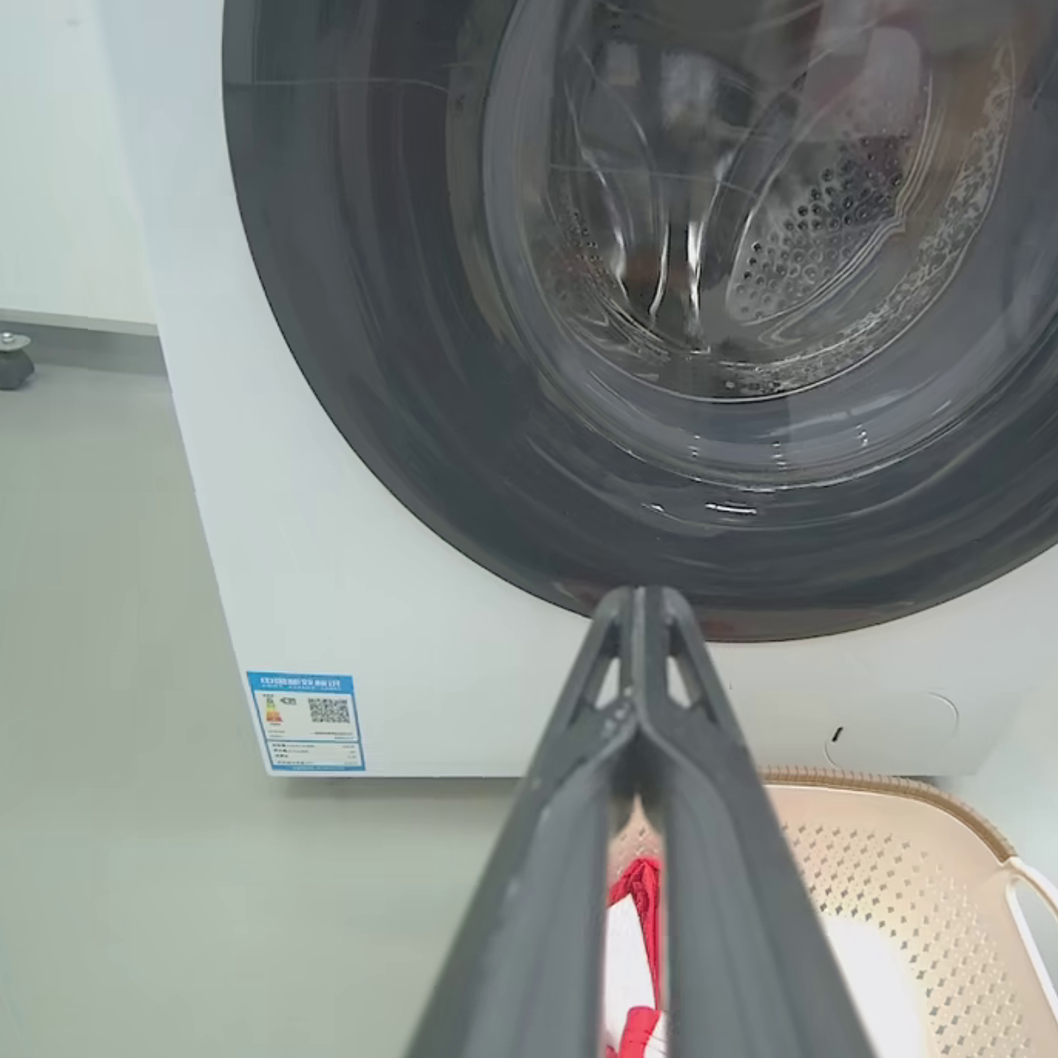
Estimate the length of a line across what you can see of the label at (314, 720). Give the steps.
Real size ≈ 7.0 cm
Opposite edges: (257, 722), (356, 720)
Size in the image = √((356 - 257)² + (722 - 720)²) = 99 px
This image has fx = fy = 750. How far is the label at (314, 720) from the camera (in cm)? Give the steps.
Depth = focal length × real size / size in the image = 750 × 7.0 / 99 = 53.0 cm
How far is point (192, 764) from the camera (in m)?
0.60
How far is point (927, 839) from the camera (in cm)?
50.2
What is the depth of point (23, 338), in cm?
104.1
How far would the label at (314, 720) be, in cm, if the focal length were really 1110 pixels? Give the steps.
Depth = focal length × real size / size in the image = 1110 × 7.0 / 99 = 78.5 cm
